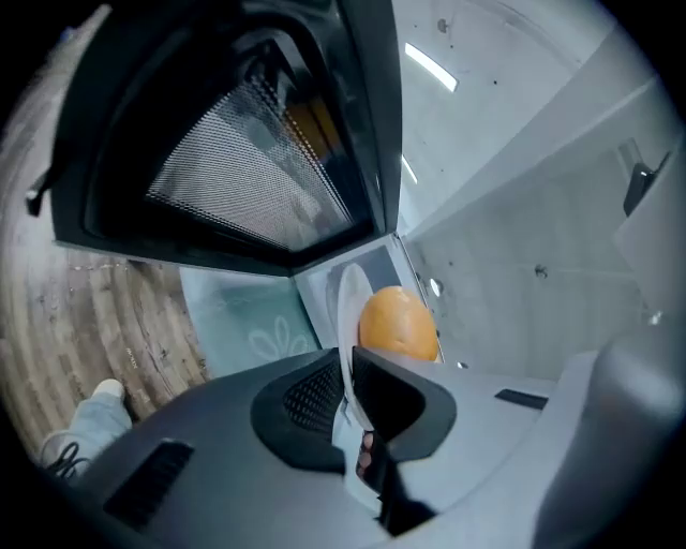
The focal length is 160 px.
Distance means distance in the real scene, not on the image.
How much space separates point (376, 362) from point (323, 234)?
0.20m

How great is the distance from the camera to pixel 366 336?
0.12 m

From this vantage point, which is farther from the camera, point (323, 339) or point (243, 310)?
point (323, 339)

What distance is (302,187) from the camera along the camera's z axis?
5.28 inches

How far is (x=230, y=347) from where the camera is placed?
0.589ft

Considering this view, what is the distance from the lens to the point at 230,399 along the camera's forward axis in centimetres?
4.0

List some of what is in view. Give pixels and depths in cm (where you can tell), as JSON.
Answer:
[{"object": "food", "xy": [398, 325], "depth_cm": 11.0}, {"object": "plate", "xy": [349, 312]}, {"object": "mesh window", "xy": [253, 172]}]

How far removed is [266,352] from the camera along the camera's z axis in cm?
22.1

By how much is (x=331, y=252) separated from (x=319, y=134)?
0.786 feet

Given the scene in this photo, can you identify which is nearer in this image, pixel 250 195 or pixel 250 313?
pixel 250 195

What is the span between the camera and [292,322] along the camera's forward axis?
30.9 cm

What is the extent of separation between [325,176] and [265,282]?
0.740 ft

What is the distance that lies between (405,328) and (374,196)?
13.2 centimetres

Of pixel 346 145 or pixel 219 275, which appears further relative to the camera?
pixel 219 275

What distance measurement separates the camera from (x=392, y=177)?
0.445 feet

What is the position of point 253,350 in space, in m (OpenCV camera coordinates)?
(-0.134, 0.116, 0.201)

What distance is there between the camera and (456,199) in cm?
172.5

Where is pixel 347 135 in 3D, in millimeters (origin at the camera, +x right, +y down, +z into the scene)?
(1, -88, 88)
